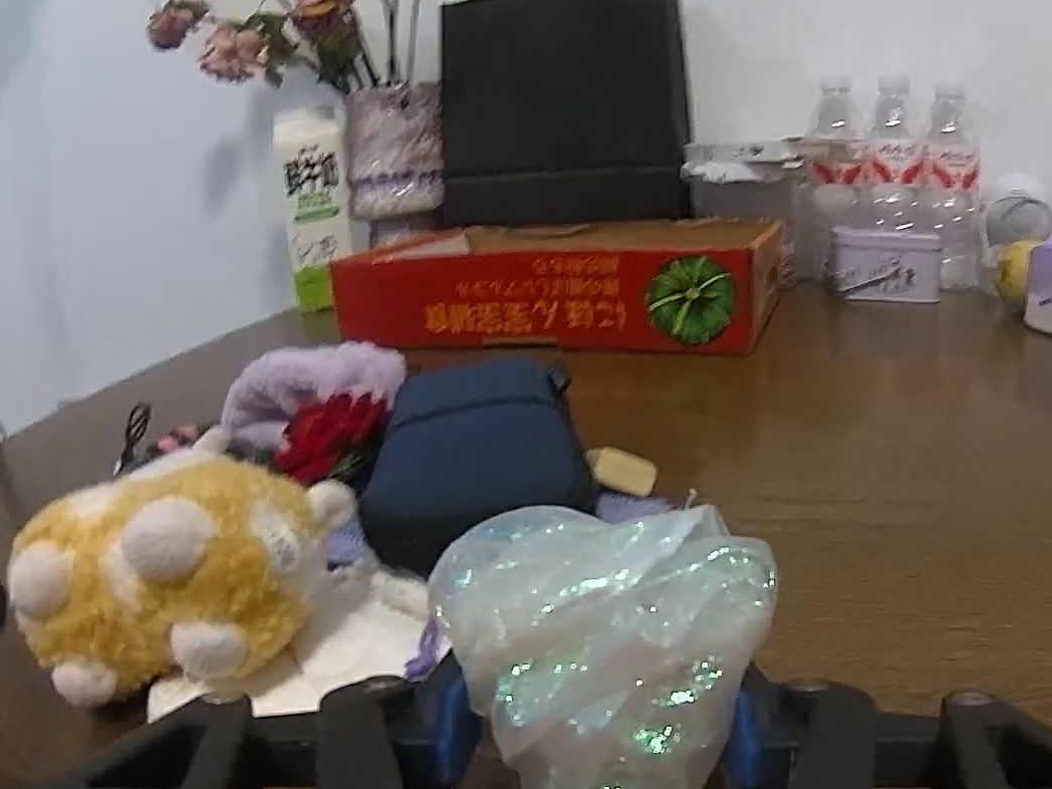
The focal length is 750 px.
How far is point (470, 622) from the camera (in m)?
0.11
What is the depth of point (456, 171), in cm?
72.6
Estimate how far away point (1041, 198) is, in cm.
60.5
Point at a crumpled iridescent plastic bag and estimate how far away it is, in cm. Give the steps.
Position in the image: (605, 634)
Endpoints: (480, 716), (779, 584)
Apparent size = sqrt((779 - 480)^2 + (716 - 584)^2) = 327 px
Real size: about 5.0 cm
Distance = focal length * real size / apparent size = 750 * 5.0 / 327 = 11.5 cm
